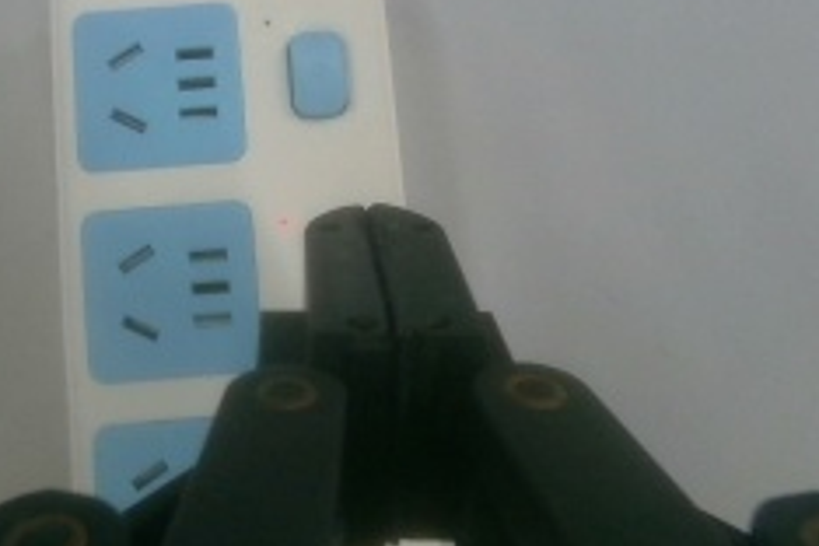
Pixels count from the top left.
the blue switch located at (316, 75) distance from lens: 16 centimetres
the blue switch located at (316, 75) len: 2 centimetres
